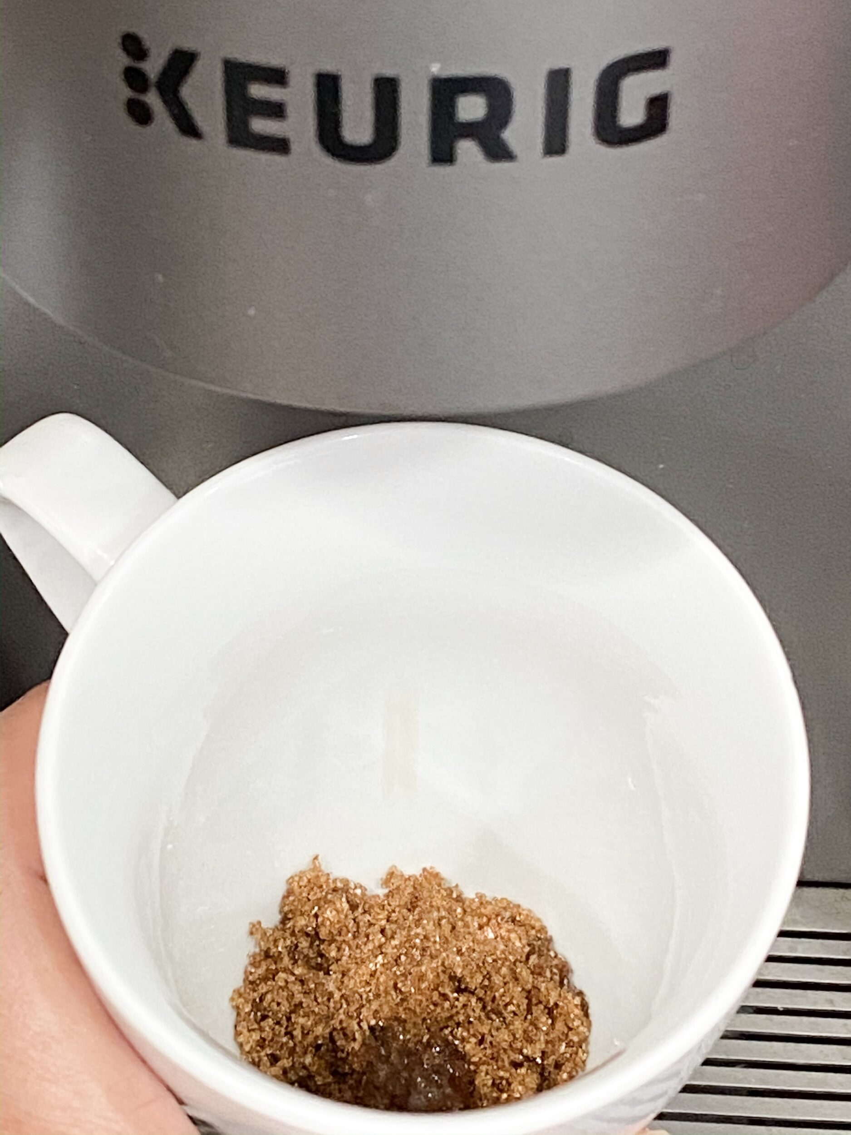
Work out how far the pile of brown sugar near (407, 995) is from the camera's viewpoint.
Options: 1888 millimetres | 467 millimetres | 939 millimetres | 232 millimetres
232 millimetres
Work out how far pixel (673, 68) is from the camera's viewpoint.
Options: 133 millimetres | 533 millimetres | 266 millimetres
133 millimetres
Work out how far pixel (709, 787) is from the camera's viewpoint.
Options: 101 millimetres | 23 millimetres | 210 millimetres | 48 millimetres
210 millimetres
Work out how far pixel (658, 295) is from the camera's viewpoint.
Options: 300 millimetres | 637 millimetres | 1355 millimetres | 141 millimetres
141 millimetres
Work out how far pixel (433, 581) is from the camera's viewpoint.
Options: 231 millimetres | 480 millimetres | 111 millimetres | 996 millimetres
231 millimetres
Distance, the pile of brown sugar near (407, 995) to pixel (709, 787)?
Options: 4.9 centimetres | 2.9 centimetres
4.9 centimetres
